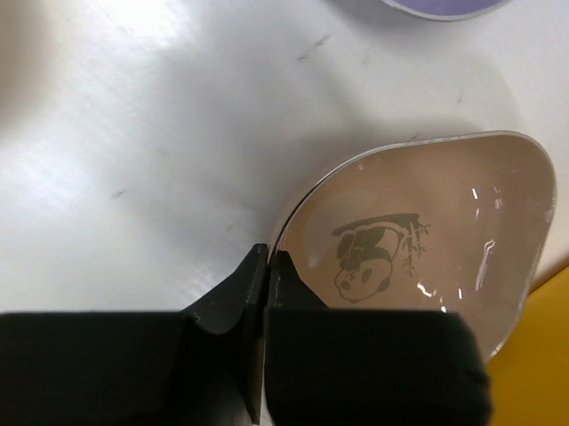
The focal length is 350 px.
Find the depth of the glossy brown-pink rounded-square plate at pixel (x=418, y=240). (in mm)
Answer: 188 millimeters
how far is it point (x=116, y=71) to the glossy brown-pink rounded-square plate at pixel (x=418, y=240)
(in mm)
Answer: 163 millimeters
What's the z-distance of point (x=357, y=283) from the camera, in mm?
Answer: 186 millimeters
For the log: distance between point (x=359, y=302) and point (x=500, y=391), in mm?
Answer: 92 millimeters
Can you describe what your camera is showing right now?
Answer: I see a glossy brownish-pink dish with a panda design at my dark gripper fingers, above a scuffed white surface, with part of a purple object at the top and something yellow-orange at the lower right.
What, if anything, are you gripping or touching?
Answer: My fingers appear to be gripping the rim of a glossy brownish-pink dish.
